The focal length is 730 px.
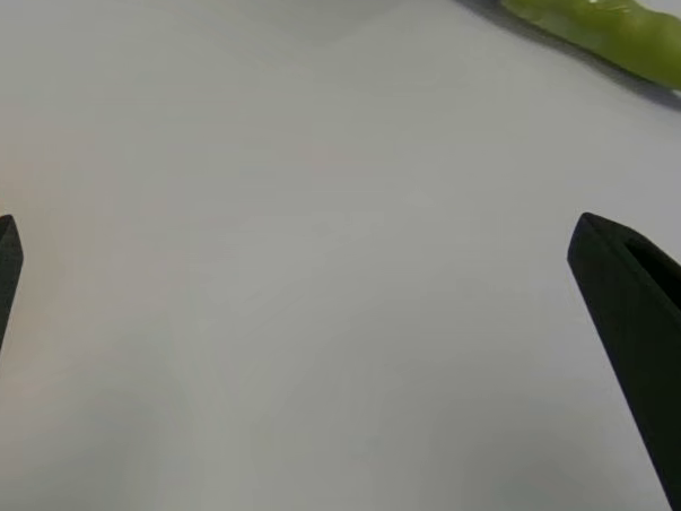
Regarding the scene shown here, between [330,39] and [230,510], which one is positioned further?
[330,39]

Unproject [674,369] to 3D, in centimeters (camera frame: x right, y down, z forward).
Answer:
(4.3, 1.5, 10.0)

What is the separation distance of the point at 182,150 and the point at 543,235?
16.6 cm

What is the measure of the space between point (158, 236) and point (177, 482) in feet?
0.34

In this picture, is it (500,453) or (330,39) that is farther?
(330,39)

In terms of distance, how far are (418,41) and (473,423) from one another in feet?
0.59

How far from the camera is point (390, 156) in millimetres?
340

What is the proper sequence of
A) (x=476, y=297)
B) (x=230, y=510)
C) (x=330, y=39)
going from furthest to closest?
(x=330, y=39) > (x=476, y=297) > (x=230, y=510)

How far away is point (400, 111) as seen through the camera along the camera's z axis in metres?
0.35

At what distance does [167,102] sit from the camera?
1.107 feet

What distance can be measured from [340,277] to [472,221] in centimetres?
6.5

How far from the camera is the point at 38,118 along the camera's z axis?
1.078 feet

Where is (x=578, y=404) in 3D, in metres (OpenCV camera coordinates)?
(0.097, 0.061, 0.312)

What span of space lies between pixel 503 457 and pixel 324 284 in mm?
101

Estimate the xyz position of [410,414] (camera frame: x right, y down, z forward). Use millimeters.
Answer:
(28, 65, 304)

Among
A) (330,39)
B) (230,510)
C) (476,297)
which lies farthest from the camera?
(330,39)

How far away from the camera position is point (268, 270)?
317mm

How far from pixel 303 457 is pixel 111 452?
0.08 meters

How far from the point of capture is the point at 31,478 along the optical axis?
0.28 meters

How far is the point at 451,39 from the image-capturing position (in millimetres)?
362

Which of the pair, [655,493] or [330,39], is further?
[330,39]

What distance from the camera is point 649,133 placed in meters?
0.35

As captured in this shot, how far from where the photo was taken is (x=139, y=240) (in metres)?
0.32
